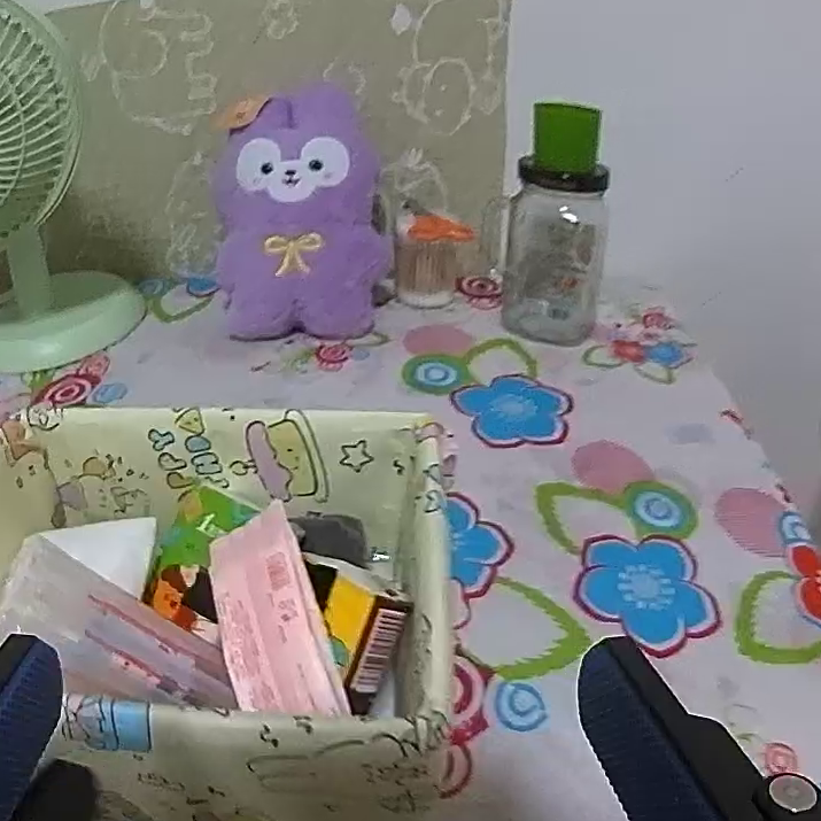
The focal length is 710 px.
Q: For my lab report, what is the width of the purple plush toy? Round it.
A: ~0.12 metres
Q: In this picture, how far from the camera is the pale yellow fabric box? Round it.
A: ~0.19 metres
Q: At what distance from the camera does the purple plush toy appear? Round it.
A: ~0.53 metres
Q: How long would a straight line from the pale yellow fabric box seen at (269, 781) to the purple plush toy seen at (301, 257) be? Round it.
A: ~0.42 metres
